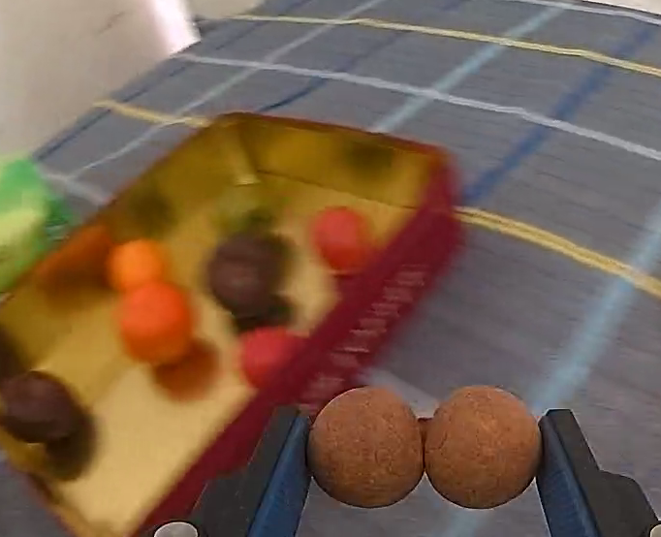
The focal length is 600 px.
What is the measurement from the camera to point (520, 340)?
0.818 feet

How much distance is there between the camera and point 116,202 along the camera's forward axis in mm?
334

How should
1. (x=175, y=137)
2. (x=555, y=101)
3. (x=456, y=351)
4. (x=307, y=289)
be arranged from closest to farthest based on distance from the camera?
1. (x=456, y=351)
2. (x=307, y=289)
3. (x=555, y=101)
4. (x=175, y=137)

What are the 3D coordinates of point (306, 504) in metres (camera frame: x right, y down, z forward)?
(-0.011, 0.091, 0.221)

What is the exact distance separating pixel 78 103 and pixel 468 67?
90.5 cm

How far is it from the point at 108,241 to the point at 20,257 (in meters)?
0.097

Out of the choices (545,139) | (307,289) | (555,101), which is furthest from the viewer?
(555,101)

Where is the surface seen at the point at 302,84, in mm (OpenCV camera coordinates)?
(-26, -157, 498)

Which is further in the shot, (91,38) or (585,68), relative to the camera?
(91,38)

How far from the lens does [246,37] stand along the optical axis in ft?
2.094

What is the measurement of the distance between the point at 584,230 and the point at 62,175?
427 mm

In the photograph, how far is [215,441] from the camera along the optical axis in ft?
0.635

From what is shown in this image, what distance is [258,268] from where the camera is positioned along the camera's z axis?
292 mm

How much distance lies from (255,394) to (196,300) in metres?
0.134

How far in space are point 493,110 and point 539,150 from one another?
6.2cm

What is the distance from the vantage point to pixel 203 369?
11.36 inches

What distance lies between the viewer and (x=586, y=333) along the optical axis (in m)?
0.241

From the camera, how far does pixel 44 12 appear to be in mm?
971

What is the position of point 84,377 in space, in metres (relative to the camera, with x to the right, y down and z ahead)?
(-0.135, 0.058, 0.303)

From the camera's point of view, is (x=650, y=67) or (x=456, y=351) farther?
(x=650, y=67)

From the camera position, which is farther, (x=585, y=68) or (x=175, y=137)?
(x=175, y=137)

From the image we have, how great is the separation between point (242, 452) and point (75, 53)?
3.569ft

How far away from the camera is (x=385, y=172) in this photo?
1.055 feet
